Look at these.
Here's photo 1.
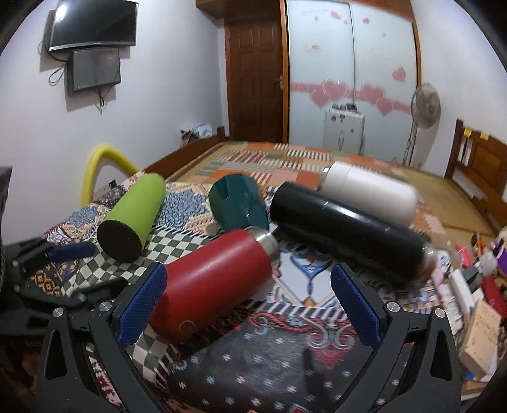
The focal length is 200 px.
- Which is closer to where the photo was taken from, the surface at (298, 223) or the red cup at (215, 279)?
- the red cup at (215, 279)
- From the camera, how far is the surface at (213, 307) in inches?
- It's 5.1 inches away.
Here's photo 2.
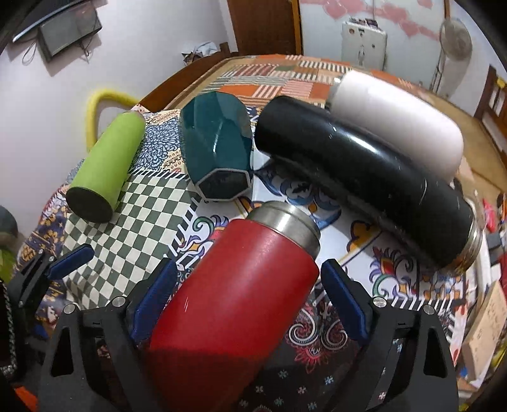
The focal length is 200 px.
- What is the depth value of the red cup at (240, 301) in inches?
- 3.1 inches from the camera.
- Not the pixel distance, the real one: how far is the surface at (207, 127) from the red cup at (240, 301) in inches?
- Roughly 4.9 inches.
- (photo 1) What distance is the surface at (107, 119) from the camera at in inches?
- Depth: 38.7 inches.
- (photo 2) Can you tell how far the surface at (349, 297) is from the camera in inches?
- 2.9 inches, roughly.
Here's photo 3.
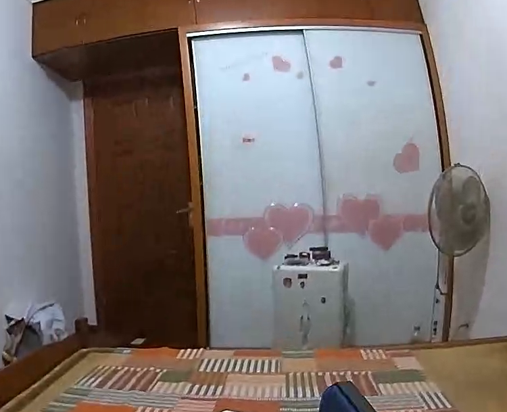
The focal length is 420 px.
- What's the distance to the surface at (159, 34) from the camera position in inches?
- Approximately 97.1 inches.
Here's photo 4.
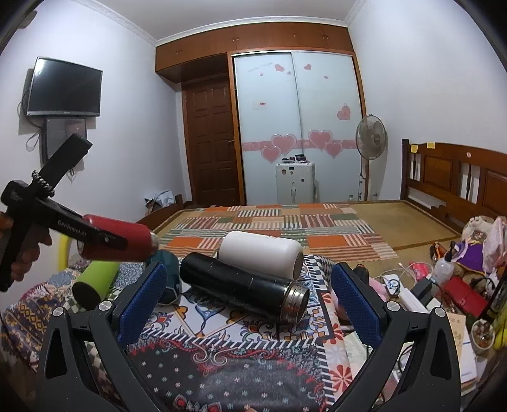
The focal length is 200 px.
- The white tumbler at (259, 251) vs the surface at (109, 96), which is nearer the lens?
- Should be the white tumbler at (259, 251).
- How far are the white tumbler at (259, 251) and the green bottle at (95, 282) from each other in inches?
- They're about 12.0 inches apart.
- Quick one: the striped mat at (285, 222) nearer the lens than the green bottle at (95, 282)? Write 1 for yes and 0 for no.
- 0
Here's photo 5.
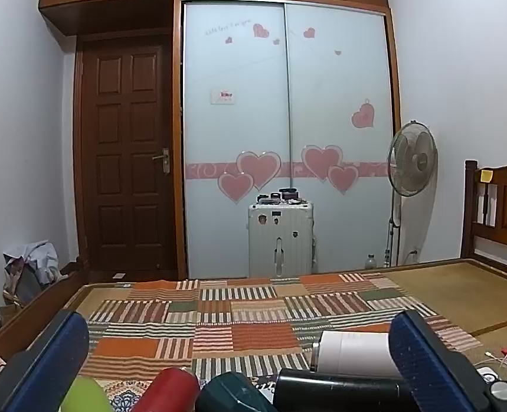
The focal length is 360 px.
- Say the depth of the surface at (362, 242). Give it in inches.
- The surface at (362, 242) sits about 98.2 inches away.
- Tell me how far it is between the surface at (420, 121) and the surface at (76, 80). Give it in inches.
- Approximately 105.9 inches.
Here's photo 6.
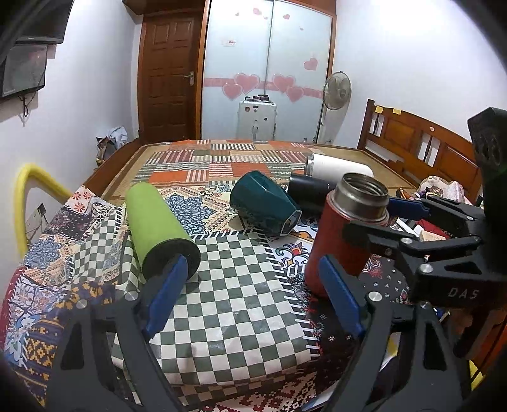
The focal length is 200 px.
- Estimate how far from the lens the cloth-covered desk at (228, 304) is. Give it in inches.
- Close to 7.1 inches.
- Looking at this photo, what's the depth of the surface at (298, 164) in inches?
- I'd say 42.5 inches.
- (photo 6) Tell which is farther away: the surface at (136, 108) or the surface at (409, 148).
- The surface at (136, 108).
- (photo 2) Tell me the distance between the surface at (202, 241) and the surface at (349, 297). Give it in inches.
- roughly 4.8 inches
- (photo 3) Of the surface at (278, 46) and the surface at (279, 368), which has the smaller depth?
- Should be the surface at (279, 368).
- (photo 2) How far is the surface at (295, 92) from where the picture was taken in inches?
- Close to 24.7 inches.
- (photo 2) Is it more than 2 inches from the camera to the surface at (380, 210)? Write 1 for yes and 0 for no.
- 1
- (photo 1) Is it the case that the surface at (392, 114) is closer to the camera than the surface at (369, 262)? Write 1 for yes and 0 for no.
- 0
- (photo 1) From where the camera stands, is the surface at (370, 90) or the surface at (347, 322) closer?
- The surface at (347, 322) is closer to the camera.
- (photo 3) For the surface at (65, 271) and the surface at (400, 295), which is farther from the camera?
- I'd go with the surface at (65, 271).
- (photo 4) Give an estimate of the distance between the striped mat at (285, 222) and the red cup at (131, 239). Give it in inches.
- About 38.8 inches.
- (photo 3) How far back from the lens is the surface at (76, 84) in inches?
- I'd estimate 120.8 inches.
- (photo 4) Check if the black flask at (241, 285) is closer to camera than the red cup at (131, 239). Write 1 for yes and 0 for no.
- 0
